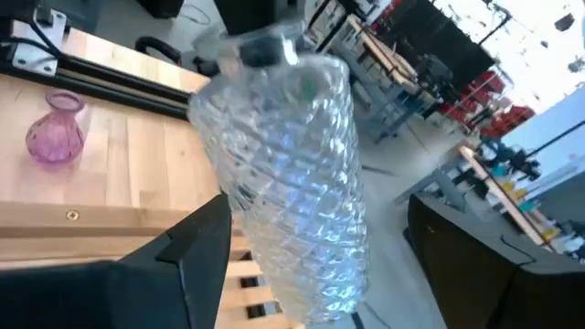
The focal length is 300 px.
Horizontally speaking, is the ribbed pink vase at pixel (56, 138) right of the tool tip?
No.
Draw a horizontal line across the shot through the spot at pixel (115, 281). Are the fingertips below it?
No.
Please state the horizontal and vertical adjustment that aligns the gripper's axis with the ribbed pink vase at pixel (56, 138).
Left: 0.317m, then down: 0.048m.
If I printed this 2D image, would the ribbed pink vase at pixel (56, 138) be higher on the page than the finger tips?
Yes.
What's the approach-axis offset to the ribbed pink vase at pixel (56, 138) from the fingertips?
0.271m.
